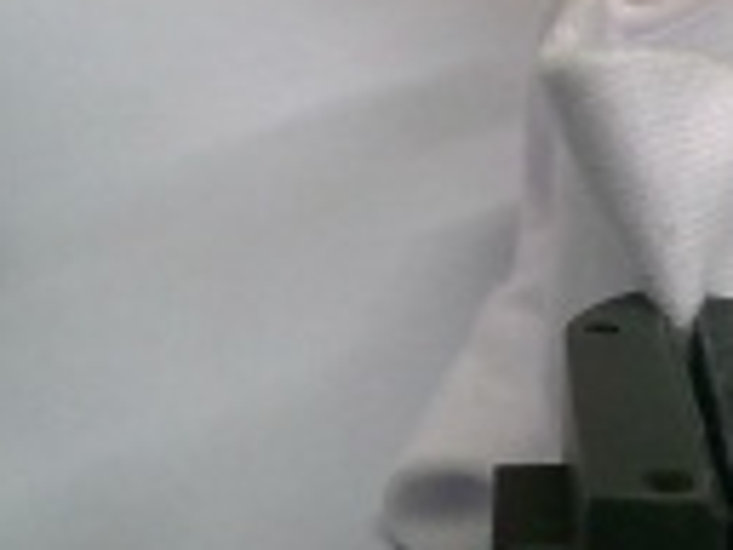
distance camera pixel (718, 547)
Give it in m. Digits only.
0.077

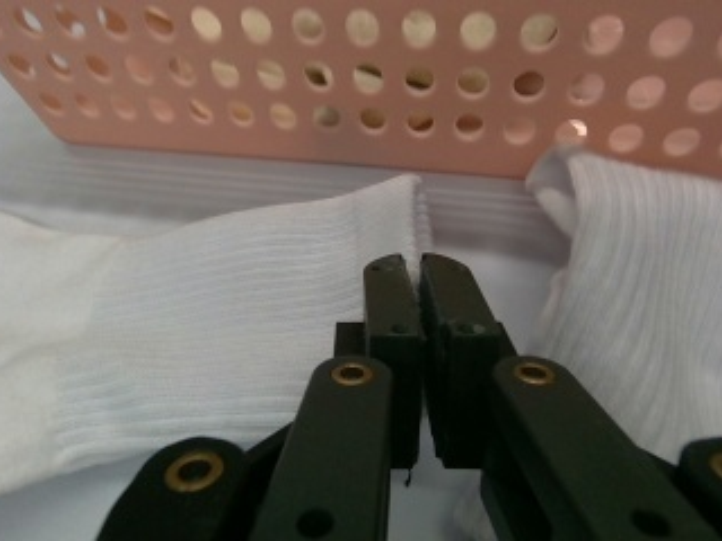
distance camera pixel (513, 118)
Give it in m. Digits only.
0.142

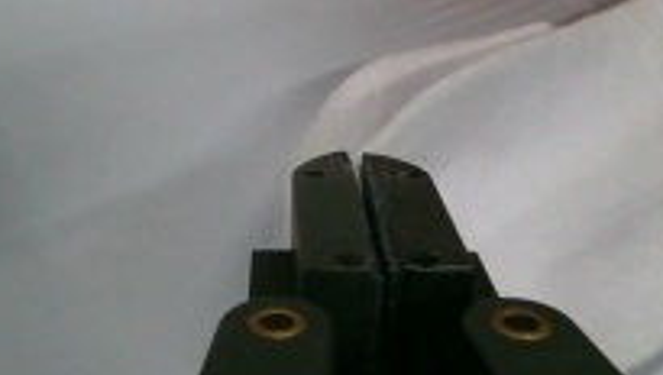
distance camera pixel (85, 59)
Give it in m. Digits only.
0.149

